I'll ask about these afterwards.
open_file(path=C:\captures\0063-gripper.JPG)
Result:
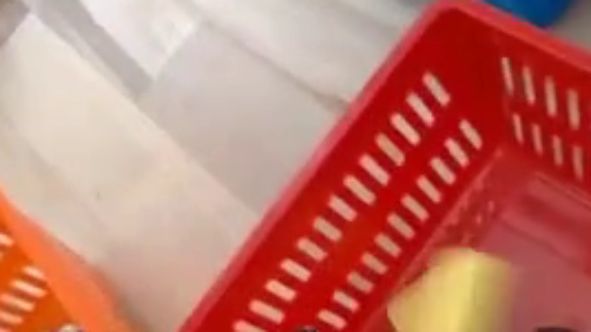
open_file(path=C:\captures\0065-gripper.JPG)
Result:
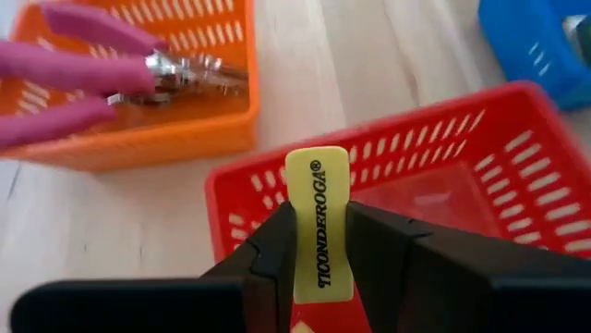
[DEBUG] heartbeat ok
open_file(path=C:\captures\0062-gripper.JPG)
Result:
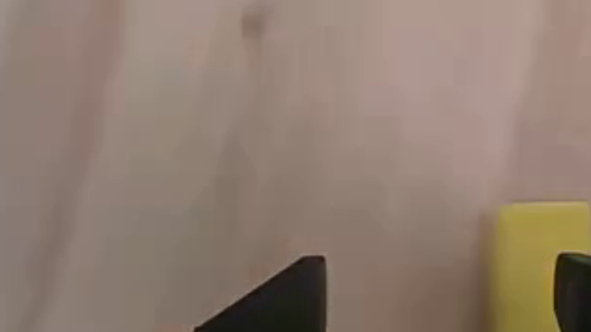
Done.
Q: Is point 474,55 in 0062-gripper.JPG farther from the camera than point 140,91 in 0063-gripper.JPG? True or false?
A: False
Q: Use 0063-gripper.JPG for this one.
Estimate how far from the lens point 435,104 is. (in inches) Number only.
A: 7.8
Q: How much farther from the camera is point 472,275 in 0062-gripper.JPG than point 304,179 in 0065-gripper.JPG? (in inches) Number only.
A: 1.1
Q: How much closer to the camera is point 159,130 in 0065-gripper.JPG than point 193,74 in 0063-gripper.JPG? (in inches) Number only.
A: 6.3
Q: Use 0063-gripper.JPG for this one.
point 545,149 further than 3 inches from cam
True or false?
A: True
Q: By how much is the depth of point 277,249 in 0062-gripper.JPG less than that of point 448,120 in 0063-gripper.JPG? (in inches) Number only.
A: 2.9
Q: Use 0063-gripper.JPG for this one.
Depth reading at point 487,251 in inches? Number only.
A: 8.3
